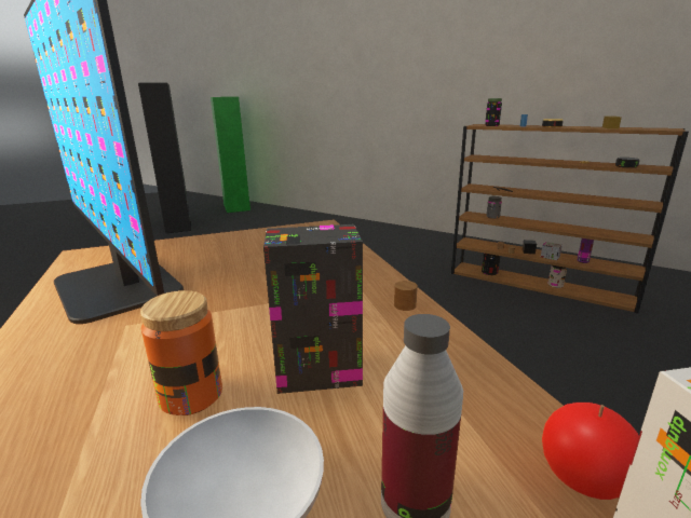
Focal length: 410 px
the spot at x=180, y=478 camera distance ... 342 mm
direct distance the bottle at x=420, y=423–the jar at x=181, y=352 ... 244 mm
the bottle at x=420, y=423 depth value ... 271 mm
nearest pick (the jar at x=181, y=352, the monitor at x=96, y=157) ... The jar
